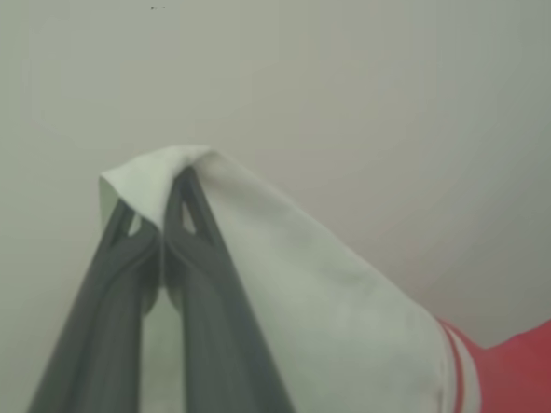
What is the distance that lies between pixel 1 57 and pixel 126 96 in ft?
0.283

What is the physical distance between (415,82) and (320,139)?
0.148 metres

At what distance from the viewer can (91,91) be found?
28.8cm

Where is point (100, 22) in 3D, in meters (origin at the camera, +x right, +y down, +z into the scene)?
(-0.116, -0.123, 0.278)

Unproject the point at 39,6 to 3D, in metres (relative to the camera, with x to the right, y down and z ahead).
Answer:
(-0.151, -0.129, 0.259)

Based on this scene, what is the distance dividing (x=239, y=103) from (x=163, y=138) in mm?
62

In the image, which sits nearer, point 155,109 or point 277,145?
point 155,109

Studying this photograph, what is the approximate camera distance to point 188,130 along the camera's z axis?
1.064ft

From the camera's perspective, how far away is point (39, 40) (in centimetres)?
26.5

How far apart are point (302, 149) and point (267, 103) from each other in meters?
0.049

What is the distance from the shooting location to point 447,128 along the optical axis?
0.509m

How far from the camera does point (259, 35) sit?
13.00 inches

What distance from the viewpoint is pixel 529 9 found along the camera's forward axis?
504mm

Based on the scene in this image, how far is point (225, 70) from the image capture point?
0.323m

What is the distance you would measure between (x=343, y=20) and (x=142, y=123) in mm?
184

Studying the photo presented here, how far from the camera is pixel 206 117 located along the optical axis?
1.073 ft

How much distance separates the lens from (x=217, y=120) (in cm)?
33.1

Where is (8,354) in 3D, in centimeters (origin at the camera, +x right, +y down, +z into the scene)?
(-19.1, 10.9, 31.3)

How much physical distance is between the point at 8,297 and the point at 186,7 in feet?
0.791
